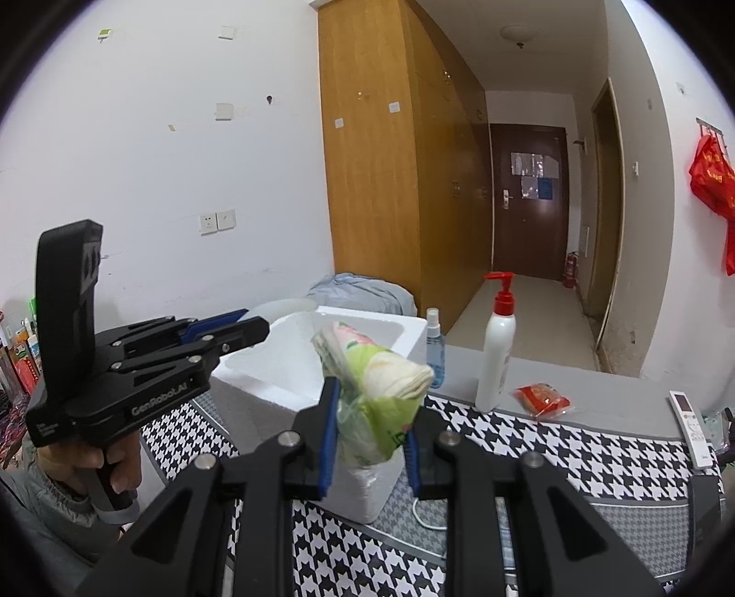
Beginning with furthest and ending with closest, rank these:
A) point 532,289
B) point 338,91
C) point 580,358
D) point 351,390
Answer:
point 532,289 → point 580,358 → point 338,91 → point 351,390

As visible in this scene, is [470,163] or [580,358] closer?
[580,358]

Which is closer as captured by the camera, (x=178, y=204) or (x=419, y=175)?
(x=178, y=204)

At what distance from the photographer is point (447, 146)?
1589 mm

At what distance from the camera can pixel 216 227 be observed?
1062 millimetres

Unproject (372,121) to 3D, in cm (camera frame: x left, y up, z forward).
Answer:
(-2.5, 102.6, 126.5)

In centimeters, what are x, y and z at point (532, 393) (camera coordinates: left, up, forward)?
(-24.8, -12.3, 36.0)

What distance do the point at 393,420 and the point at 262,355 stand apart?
24.3cm

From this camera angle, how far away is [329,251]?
5.669 ft

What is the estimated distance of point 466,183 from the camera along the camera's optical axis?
2064 mm

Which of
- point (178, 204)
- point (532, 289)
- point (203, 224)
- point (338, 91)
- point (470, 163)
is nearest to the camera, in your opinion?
point (178, 204)

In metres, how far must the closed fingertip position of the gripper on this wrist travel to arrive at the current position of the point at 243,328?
0.099

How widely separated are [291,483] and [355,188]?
1.616 metres

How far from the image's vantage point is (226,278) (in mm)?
1159

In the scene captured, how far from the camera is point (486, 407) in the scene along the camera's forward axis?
363 mm

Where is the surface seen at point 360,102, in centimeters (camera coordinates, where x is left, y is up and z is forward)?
(4.1, 116.6, 124.2)

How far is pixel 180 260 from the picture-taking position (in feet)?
3.116

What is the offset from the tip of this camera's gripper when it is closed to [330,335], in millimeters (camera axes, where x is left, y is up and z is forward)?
(19, 26, 2)

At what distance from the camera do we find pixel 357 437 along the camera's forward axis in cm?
9.7

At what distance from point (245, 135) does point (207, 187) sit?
0.331m

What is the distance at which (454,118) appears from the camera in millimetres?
1668

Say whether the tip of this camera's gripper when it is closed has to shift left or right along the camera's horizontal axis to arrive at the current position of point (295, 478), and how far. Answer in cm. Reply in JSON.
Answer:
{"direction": "left", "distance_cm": 2.1}

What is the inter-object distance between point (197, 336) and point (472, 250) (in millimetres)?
2669

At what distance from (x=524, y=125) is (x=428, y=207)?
8.853 ft

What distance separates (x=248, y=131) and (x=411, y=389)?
1.434 m

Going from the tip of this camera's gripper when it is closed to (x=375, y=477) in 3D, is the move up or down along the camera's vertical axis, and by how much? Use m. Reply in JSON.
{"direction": "down", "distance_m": 0.100}

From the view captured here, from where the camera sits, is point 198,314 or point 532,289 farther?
point 532,289
